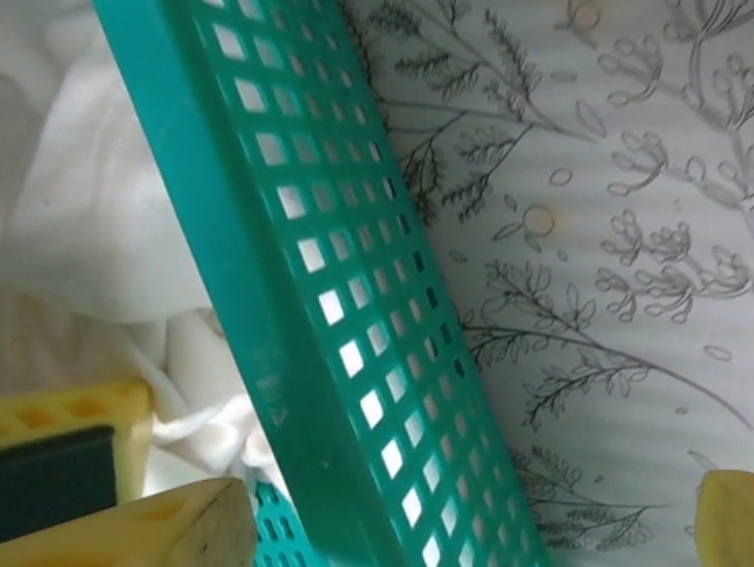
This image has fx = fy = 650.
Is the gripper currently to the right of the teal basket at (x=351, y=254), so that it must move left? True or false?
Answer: true
